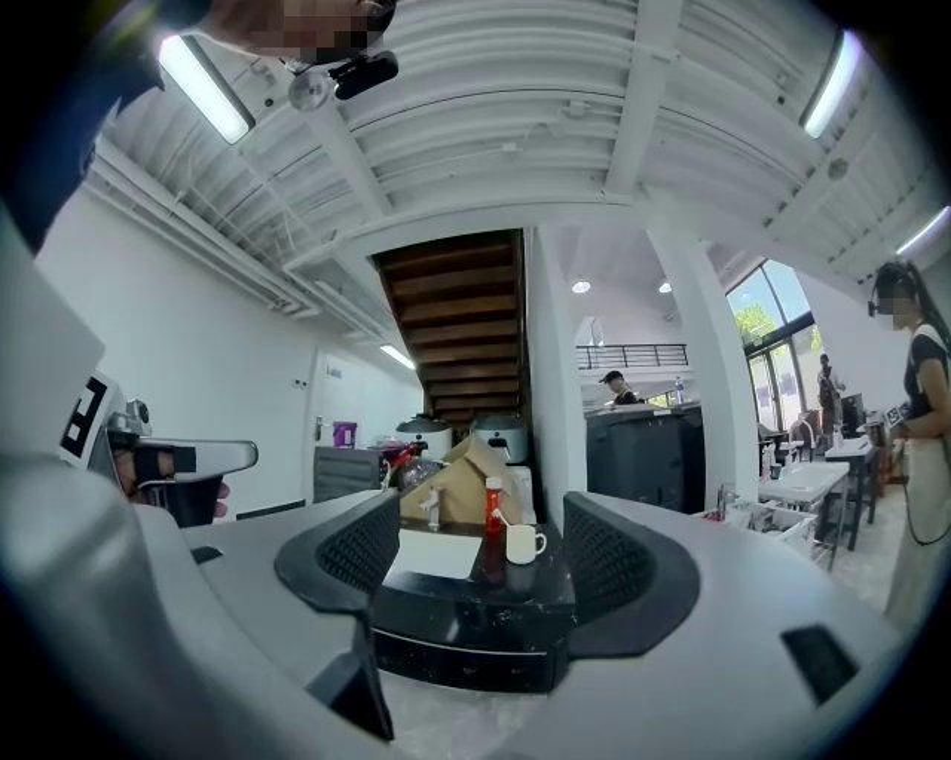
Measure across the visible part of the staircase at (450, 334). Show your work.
True span ≈ 126.0 cm
Edge pixels: (405, 342), (524, 323)
Span in pixels = √((524 − 405)² + (342 − 323)²) = 121 px
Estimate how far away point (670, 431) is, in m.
1.003
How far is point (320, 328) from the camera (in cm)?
258.4
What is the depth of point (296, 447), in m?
2.154
